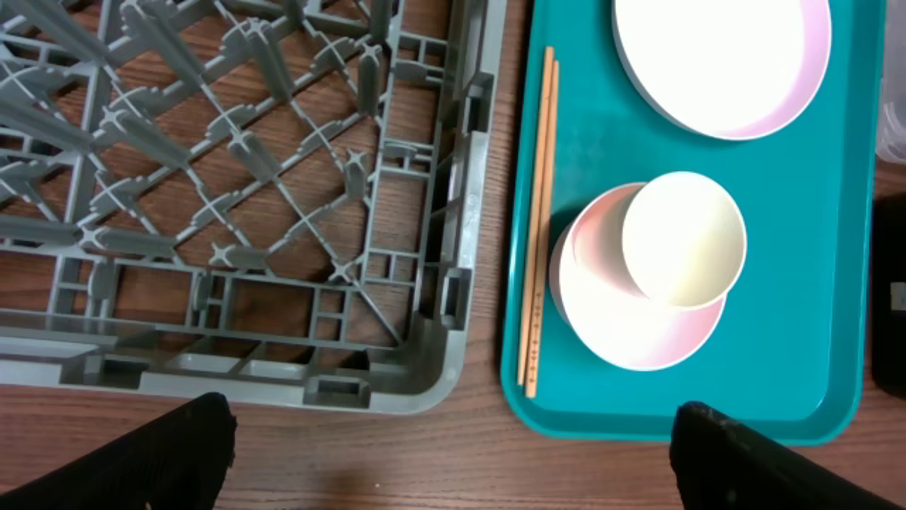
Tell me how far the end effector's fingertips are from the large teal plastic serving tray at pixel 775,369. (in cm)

38 cm

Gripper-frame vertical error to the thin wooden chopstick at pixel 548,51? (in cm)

Up by 6 cm

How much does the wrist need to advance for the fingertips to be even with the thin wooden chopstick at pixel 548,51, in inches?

11 in

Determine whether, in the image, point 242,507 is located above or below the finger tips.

Below

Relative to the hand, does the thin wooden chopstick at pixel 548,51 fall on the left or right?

Right

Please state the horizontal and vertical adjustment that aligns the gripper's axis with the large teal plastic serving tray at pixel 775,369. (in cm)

Right by 26 cm, down by 17 cm

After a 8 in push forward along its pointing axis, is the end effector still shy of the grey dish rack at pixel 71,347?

No

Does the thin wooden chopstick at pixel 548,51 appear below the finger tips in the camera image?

No

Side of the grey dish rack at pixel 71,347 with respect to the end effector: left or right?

Left

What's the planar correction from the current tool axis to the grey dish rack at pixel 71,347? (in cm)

Left by 17 cm, down by 5 cm

